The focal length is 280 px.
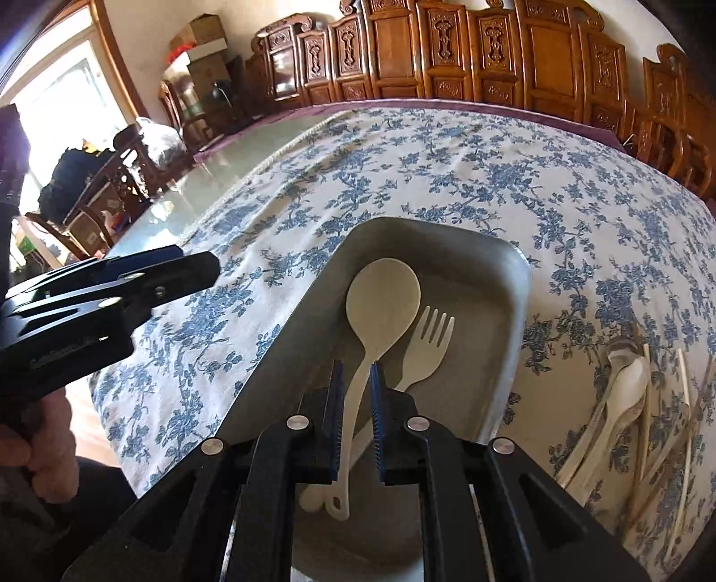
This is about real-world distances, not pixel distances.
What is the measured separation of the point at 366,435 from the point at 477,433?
6.8 centimetres

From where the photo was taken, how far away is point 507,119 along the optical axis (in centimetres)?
41.2

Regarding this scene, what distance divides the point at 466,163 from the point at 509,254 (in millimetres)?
237

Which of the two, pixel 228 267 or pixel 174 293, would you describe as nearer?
pixel 174 293

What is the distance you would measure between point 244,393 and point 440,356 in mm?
121

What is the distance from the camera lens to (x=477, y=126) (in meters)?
0.40

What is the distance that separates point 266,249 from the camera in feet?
0.95

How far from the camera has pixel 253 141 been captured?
2.083 feet

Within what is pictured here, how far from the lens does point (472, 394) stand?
0.510 feet

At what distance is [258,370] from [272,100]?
1.86 meters

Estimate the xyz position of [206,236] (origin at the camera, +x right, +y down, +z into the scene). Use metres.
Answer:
(-0.218, -0.095, 0.351)

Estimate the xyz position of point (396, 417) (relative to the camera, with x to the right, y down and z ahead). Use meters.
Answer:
(0.013, 0.038, 0.085)

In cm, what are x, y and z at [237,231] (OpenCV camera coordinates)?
(-15.5, -9.2, 32.9)

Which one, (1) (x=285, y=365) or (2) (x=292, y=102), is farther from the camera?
(2) (x=292, y=102)

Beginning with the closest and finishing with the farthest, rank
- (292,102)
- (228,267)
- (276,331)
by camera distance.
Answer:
(276,331), (228,267), (292,102)

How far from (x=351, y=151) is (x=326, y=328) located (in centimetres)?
34.6

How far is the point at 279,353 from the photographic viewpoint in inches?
5.96

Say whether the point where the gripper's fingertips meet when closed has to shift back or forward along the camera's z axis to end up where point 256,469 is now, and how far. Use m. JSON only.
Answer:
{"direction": "back", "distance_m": 0.071}

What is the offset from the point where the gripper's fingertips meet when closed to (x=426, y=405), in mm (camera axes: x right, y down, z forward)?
(43, 28, 30)

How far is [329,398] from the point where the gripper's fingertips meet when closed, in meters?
0.04

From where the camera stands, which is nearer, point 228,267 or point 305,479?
point 305,479

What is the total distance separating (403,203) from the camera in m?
0.29

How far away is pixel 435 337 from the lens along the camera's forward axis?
0.18 meters

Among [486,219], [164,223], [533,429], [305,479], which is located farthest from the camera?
[164,223]

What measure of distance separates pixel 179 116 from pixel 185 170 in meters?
0.40

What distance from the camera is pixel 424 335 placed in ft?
0.59

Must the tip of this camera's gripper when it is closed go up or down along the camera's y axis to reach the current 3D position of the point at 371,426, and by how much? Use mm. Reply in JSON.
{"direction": "down", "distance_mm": 40}
